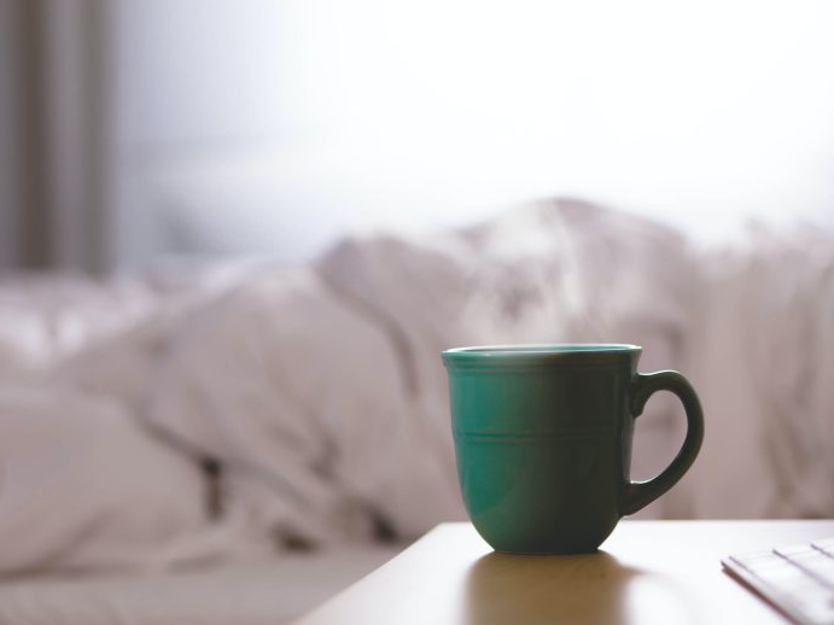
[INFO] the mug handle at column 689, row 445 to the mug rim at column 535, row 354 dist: 9.7 cm
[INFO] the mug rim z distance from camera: 79.4 cm
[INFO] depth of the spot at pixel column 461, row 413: 82.6 cm
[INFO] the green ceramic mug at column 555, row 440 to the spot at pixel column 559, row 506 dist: 3.0 cm
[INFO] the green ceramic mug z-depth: 80.1 cm
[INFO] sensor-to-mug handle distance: 83.0 cm
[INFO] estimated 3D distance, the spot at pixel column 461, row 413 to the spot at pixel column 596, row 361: 7.1 cm
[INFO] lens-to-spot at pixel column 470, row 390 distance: 81.7 cm
